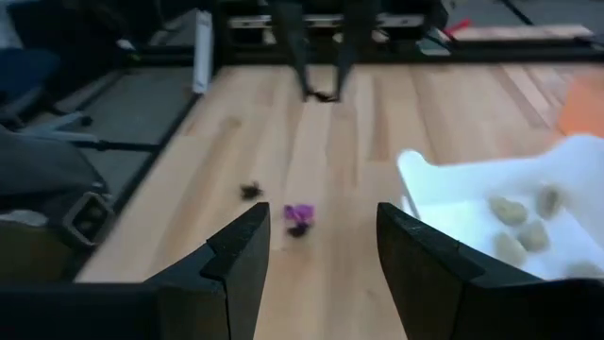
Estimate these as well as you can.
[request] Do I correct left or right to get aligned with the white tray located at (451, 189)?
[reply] right
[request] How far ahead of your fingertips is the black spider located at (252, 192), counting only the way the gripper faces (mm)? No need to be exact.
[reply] 238 mm
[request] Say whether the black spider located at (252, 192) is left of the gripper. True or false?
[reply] true
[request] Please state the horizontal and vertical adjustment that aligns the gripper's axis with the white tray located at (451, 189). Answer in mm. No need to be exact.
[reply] 145 mm to the right, 75 mm down
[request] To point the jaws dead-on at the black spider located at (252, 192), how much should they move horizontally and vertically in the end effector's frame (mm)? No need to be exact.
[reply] 68 mm to the left, 99 mm down
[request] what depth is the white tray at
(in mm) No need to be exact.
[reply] 316 mm
